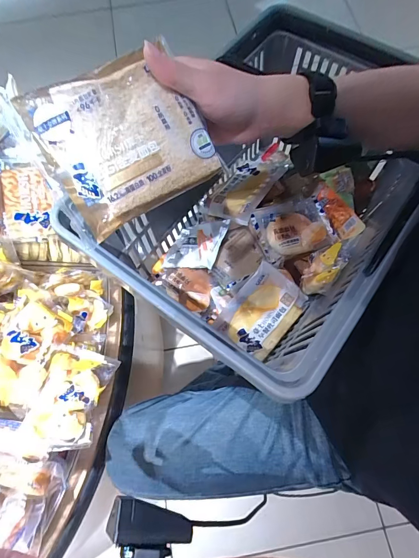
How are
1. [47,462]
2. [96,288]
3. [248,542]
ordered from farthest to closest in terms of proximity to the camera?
[248,542], [96,288], [47,462]

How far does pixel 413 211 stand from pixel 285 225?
7.79 inches

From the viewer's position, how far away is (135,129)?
25.4 cm

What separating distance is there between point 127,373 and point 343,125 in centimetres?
49.3

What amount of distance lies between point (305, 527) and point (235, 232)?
90.4 centimetres

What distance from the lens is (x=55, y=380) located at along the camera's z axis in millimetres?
440

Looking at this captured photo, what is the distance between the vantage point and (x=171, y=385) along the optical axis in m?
1.08

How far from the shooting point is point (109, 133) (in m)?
0.25

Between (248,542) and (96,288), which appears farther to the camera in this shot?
(248,542)

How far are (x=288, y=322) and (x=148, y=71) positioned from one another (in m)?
0.38

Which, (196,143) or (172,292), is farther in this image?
(172,292)

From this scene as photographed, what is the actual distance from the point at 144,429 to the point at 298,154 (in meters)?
0.42

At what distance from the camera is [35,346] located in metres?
0.43

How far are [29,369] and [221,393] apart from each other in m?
0.28

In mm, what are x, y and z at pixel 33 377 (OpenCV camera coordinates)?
(-227, 126, 430)

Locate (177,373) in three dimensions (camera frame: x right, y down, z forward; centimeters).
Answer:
(-10.5, 30.8, 109.1)

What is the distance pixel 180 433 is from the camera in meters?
0.48

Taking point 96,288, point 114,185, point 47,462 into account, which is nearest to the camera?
point 114,185

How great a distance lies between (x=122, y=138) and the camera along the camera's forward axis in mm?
252

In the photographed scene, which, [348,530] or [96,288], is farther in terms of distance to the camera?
[348,530]

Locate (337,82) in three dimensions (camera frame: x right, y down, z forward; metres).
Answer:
(0.118, -0.182, 0.308)

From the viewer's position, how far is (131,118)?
0.25 m

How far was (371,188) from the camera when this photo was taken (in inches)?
23.95
